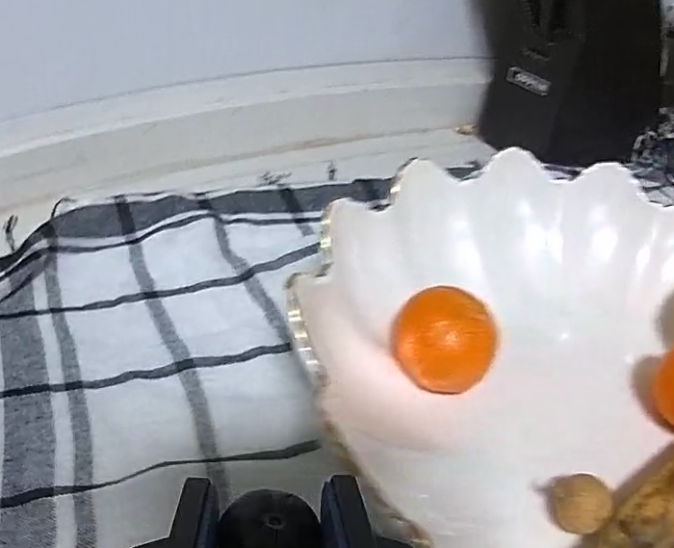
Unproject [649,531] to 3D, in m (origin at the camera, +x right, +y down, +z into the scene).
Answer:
(0.111, 0.084, 0.171)

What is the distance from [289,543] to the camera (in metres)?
0.10

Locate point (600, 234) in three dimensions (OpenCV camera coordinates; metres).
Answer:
(0.148, -0.025, 0.310)

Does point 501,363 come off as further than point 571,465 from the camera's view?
Yes

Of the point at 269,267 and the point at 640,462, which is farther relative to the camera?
the point at 269,267

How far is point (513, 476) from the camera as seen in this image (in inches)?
8.70

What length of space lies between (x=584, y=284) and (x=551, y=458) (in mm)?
115

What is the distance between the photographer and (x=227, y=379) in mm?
262

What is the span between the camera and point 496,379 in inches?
10.37

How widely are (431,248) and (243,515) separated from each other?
203 mm

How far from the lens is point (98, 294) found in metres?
0.31

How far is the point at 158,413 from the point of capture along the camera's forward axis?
24.3 cm

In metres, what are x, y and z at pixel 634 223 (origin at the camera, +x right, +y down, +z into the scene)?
(0.169, -0.032, 0.308)

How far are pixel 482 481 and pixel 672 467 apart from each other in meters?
0.08

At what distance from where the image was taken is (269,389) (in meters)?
0.26

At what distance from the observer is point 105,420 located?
0.779 feet

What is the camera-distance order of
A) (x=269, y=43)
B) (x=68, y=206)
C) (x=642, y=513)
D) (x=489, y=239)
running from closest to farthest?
1. (x=642, y=513)
2. (x=489, y=239)
3. (x=68, y=206)
4. (x=269, y=43)

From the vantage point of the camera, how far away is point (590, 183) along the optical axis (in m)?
0.31

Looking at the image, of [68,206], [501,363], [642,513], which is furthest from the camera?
[68,206]

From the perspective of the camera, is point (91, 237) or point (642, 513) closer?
point (642, 513)

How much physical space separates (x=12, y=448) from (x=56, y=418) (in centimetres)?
2.5

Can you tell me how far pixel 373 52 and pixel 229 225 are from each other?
0.21m

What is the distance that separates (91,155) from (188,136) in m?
0.07
